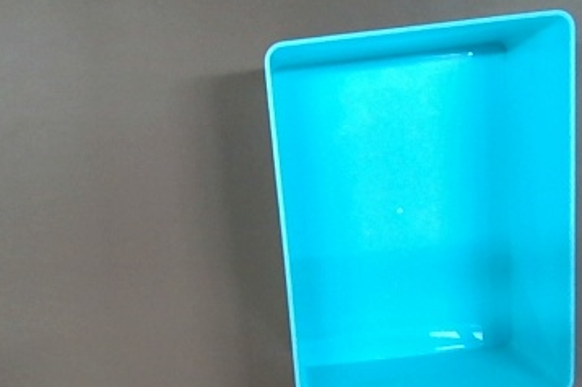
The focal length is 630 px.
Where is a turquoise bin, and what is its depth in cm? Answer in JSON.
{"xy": [561, 189], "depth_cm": 52.1}
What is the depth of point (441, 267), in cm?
62.3
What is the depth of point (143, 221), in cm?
61.7
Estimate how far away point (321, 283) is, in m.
0.63
